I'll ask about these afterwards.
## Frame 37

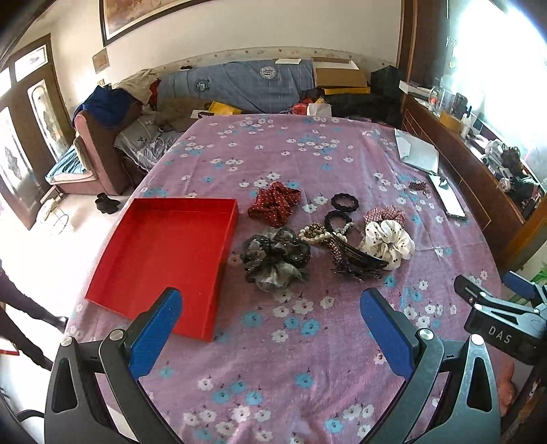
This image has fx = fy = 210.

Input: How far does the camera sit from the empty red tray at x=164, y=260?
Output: 32.2 centimetres
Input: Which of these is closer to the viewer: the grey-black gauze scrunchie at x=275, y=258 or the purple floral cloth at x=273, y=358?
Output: The purple floral cloth
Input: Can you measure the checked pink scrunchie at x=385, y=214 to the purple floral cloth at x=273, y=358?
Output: 30.2 centimetres
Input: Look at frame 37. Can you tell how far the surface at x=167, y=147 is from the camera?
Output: 128.6 centimetres
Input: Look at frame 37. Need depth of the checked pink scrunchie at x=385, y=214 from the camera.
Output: 34.4 centimetres
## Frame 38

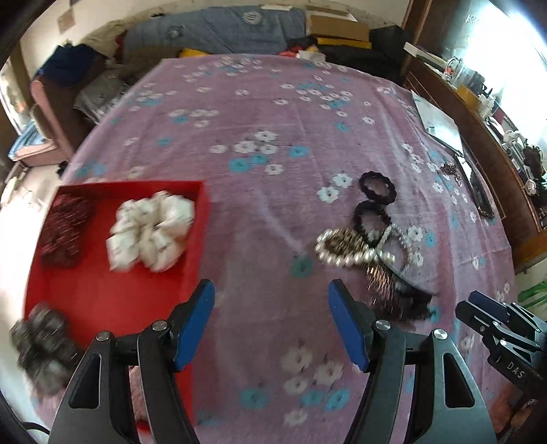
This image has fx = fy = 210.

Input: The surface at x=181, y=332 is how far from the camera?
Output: 7.0 centimetres
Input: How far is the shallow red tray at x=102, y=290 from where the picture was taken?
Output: 15.8 centimetres
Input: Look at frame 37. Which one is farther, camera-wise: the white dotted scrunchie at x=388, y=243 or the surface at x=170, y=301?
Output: The white dotted scrunchie at x=388, y=243
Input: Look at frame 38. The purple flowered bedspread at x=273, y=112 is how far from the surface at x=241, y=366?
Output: 33.7 centimetres
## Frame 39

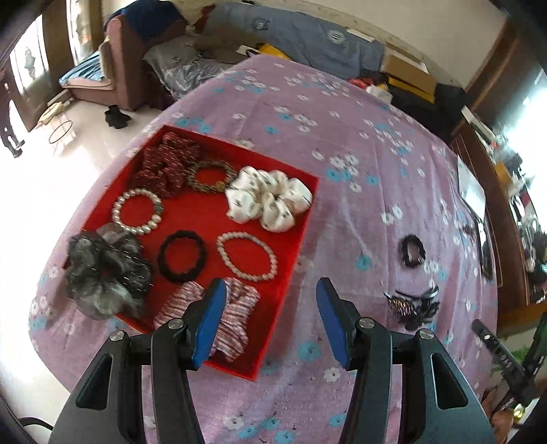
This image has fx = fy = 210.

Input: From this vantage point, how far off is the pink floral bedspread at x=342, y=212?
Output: 28.4 centimetres
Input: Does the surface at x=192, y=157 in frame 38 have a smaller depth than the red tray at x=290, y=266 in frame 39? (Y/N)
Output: N
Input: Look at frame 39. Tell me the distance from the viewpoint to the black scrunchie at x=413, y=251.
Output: 28.3 centimetres
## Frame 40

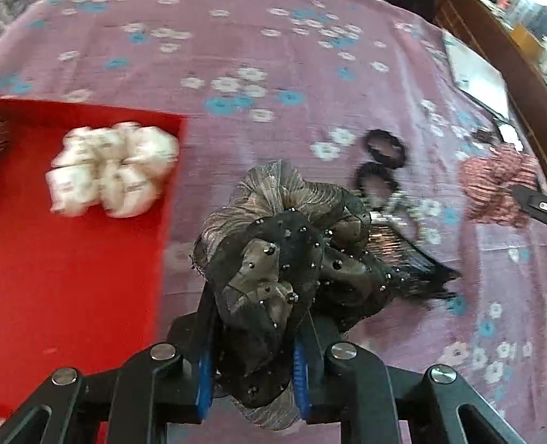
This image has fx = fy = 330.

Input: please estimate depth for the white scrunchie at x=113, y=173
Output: 20.5 centimetres
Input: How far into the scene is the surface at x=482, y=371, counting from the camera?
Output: 25.1 centimetres
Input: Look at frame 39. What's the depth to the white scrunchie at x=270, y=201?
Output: 23.1 centimetres
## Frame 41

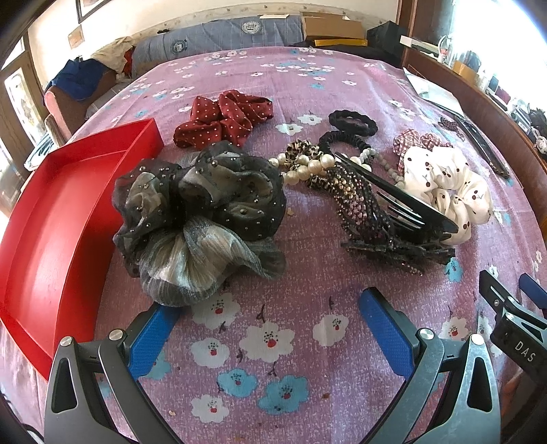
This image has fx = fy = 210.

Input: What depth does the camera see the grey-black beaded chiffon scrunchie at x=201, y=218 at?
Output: 9.8 centimetres
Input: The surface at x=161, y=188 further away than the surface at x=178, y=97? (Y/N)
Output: N
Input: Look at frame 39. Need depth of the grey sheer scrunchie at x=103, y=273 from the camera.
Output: 14.1 centimetres
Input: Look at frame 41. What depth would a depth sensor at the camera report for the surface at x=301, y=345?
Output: 9.8 centimetres
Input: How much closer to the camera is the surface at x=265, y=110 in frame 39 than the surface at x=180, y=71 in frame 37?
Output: 107.5 centimetres
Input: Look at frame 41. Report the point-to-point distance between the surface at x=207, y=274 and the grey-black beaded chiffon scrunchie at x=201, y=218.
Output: 2.7 centimetres
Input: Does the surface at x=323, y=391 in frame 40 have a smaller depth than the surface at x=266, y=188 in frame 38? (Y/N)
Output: Y
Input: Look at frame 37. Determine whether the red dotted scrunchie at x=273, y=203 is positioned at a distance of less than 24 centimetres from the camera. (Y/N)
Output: N
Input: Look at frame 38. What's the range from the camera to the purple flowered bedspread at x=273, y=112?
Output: 30.0 centimetres
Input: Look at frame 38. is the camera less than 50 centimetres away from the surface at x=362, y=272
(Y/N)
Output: Y
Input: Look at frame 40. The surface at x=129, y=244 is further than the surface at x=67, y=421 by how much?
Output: 16.5 centimetres
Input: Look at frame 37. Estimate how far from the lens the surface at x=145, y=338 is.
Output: 6.8 centimetres
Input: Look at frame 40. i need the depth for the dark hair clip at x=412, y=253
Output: 24.2 centimetres
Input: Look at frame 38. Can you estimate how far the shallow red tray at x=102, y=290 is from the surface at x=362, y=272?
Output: 27.2 centimetres
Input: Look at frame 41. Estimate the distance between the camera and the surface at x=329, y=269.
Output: 12.0 centimetres
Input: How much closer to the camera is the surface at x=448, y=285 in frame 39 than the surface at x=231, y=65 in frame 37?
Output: 107.5 centimetres
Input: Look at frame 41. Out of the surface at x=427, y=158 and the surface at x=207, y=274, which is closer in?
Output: The surface at x=207, y=274
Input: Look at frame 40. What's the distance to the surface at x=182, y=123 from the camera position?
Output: 23.5 centimetres
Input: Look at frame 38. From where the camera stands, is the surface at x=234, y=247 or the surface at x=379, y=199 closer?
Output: The surface at x=234, y=247
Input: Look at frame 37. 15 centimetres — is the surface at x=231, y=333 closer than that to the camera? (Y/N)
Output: N
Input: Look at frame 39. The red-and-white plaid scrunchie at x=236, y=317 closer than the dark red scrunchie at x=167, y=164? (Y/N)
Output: Y
